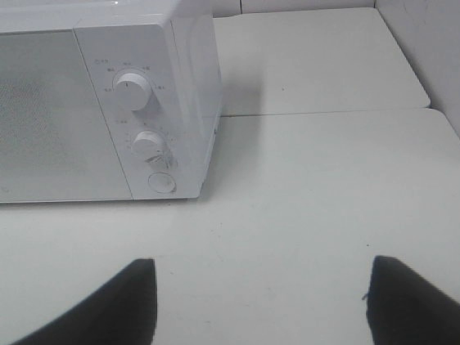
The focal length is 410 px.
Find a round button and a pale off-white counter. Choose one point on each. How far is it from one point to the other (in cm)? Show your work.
Round button: at (161, 182), depth ≈ 54.2 cm
Pale off-white counter: at (327, 205), depth ≈ 55.3 cm
Difference in the image plane ≈ 22.4 cm
Depth difference = 55.3 - 54.2 = 1.1 cm
Total distance = sqrt(difference in the image plane^2 + depth difference^2) = sqrt(22.4^2 + 1.1^2) = 22.4 cm
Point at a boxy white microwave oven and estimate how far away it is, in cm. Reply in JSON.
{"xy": [107, 107], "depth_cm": 47.1}
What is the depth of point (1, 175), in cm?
54.4
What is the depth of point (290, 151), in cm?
65.8
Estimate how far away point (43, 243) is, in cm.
53.3
